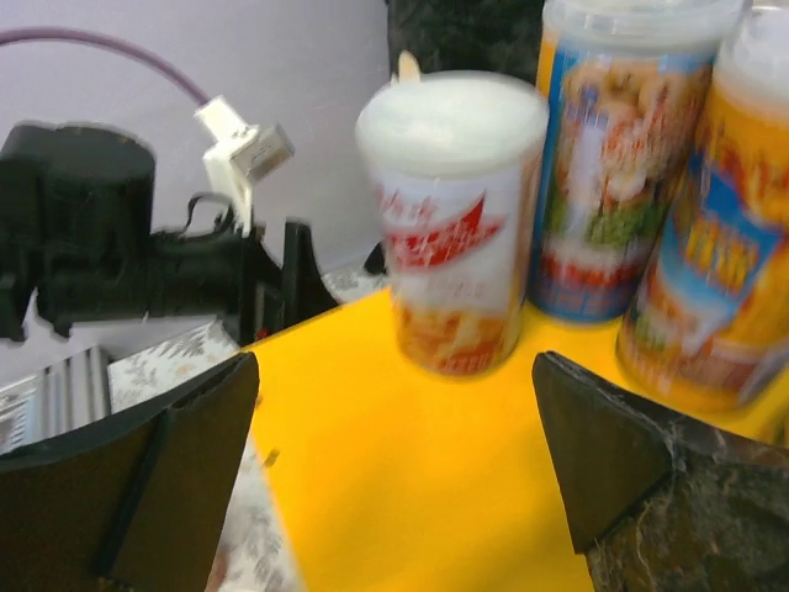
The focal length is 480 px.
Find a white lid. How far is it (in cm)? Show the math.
Location: (450, 123)
Opposite edges: (356, 123), (546, 123)
Size in the image = 546 - 356 = 190 px
Physical size ~ 6.4 cm
Distance from the camera = focal length * physical size / size in the image = 480 * 6.4 / 190 = 16.2 cm
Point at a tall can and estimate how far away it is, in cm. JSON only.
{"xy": [625, 64], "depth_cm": 15.3}
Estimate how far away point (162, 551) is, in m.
0.089
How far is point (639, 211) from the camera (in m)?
0.189
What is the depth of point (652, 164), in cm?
17.5
